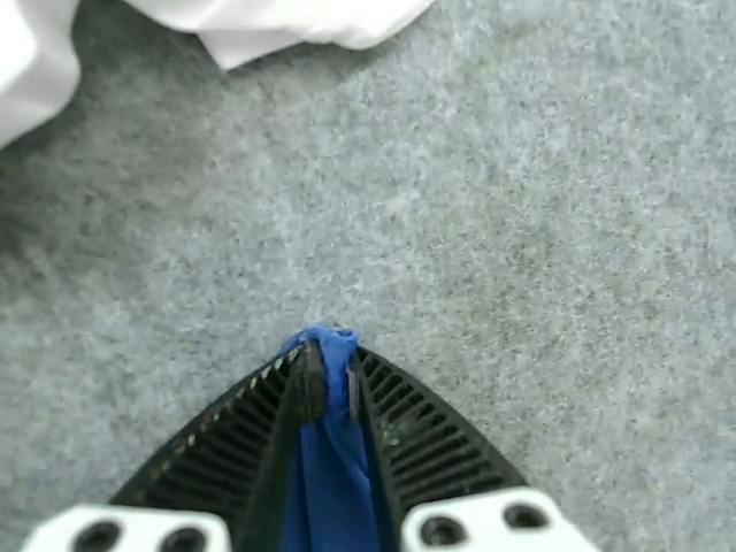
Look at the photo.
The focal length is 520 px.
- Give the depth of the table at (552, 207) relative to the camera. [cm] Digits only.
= 14.3
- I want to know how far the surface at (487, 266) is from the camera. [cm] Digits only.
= 14.0
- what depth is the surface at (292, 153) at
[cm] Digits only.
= 12.2
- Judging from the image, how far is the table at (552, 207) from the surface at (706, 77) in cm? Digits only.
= 6.3
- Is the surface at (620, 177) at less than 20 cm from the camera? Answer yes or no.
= yes
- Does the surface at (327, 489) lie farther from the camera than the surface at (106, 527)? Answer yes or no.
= yes
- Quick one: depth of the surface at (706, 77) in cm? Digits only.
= 15.2
